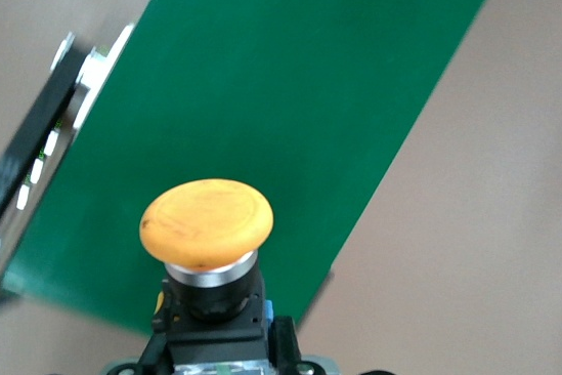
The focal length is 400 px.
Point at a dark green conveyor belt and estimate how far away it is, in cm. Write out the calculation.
Location: (279, 69)
Edges: (130, 40), (378, 180)
Apparent size = √((378 − 130)² + (180 − 40)²) = 285 px
Real size ≈ 14.4 cm
Depth = focal length × real size ÷ apparent size = 400 × 14.4 ÷ 285 = 20.2 cm
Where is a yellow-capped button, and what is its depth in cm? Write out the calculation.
Location: (204, 222)
Edges: (142, 242), (269, 205)
Apparent size = √((269 − 142)² + (242 − 205)²) = 132 px
Real size ≈ 3.9 cm
Depth = focal length × real size ÷ apparent size = 400 × 3.9 ÷ 132 = 11.8 cm
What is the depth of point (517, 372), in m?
0.395
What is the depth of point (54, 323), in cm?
26.0
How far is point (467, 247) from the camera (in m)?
0.345
